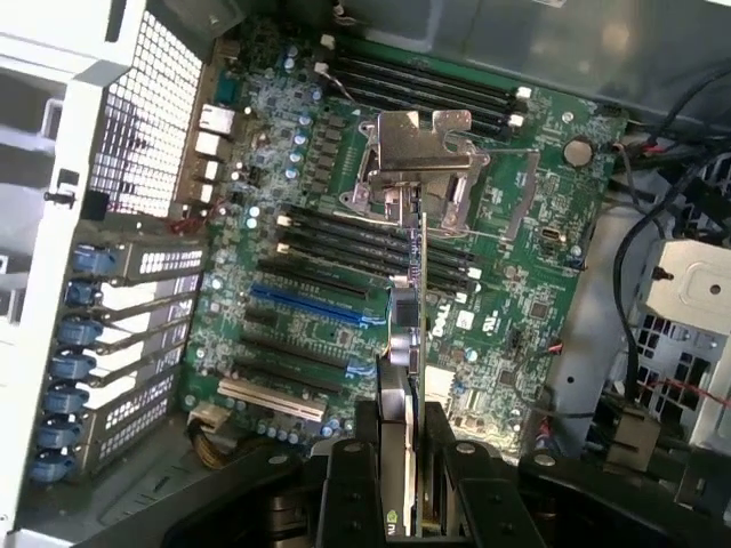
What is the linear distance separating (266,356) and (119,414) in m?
0.112

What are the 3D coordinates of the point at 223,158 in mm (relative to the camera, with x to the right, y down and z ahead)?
(-106, -91, 337)

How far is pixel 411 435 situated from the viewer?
13.3cm

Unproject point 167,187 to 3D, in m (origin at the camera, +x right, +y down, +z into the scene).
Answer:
(-0.136, -0.063, 0.307)

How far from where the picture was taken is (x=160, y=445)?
1.076 ft

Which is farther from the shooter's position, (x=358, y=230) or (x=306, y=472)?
(x=358, y=230)

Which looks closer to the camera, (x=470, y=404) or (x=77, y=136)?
(x=77, y=136)

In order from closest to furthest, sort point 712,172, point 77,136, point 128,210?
point 77,136 < point 128,210 < point 712,172

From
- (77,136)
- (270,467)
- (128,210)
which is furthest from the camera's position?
(128,210)

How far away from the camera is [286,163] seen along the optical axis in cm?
34.8

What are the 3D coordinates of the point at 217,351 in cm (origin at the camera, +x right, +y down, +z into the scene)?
(-12.0, 5.9, 36.6)

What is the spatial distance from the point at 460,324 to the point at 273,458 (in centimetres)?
26.6

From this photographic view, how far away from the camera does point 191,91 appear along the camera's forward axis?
30.4cm

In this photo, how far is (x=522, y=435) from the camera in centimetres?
35.3

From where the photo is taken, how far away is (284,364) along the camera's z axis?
0.362 meters

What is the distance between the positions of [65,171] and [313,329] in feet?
0.662

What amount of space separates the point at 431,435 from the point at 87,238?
214mm

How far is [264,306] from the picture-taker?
35.9 cm

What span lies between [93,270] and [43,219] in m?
0.038

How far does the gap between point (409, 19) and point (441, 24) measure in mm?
23

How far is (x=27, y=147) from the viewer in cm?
37.5

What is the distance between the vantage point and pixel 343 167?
0.346 m

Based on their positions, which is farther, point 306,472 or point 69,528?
point 69,528
